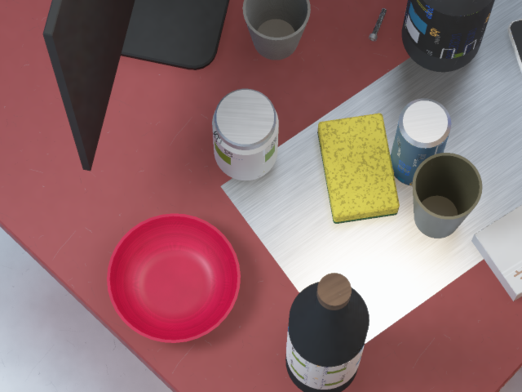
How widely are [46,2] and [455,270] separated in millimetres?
538

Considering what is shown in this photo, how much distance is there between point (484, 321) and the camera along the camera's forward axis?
1854 millimetres

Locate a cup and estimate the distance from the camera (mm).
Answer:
[444,193], 1882 mm

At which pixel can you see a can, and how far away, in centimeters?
(418,136), 177.2 centimeters

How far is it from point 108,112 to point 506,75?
0.44m

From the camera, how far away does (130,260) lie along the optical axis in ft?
6.10

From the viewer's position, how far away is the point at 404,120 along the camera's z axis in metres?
1.78

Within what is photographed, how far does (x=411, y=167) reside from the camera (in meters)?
1.84

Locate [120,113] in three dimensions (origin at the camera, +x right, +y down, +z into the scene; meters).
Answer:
(-0.153, -0.090, 1.921)

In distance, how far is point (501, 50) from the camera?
1944 mm

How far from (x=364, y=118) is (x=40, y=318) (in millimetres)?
783

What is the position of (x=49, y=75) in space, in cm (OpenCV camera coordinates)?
(-23.1, -13.1, 193.4)

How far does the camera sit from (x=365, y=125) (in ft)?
6.20

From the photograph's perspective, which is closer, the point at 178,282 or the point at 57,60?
the point at 57,60

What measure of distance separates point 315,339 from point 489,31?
1.605 feet

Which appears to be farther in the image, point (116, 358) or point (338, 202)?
point (116, 358)

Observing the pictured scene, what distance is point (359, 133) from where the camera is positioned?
1.89 meters

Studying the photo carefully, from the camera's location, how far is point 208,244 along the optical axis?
73.29 inches
